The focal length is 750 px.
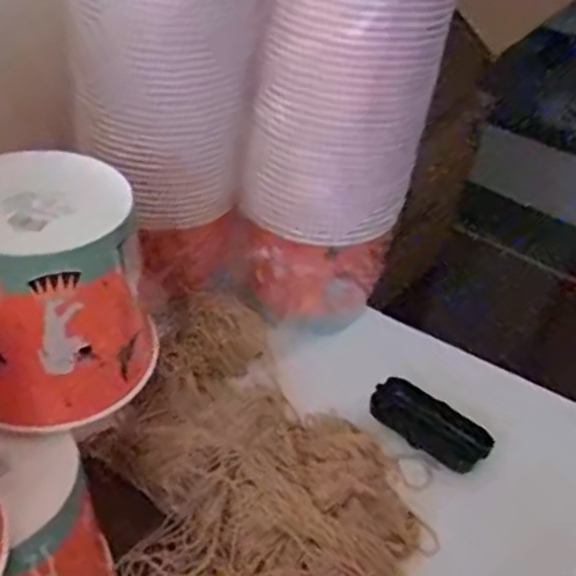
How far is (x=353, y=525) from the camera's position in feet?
1.953

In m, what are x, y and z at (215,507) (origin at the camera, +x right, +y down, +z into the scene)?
(-0.057, 0.172, 0.599)

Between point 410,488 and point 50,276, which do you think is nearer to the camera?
point 50,276

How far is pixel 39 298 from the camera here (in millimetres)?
456

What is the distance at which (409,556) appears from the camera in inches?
24.48

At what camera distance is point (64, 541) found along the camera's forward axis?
1.628 ft

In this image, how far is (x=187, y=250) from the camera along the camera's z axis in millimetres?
758

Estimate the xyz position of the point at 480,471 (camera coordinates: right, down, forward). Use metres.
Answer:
(0.173, 0.165, 0.712)

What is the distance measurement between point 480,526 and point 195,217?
1.267 ft

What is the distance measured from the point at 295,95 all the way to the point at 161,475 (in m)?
0.348

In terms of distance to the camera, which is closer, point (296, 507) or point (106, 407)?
point (106, 407)

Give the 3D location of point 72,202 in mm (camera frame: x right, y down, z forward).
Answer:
(-147, -58, 502)

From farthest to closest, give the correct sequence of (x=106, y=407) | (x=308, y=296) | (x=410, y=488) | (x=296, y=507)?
1. (x=308, y=296)
2. (x=410, y=488)
3. (x=296, y=507)
4. (x=106, y=407)

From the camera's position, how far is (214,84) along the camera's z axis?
0.668m

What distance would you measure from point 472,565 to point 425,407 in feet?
0.464

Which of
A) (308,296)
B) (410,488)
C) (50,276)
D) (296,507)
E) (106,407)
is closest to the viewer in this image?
(50,276)

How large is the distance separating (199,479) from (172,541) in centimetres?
5.2

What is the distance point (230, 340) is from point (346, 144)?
0.217 metres

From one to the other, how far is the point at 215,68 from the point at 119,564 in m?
0.421

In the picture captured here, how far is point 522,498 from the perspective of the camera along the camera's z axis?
706 mm

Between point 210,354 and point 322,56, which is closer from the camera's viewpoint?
point 322,56

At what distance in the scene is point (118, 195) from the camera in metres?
0.505

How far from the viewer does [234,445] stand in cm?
62.8
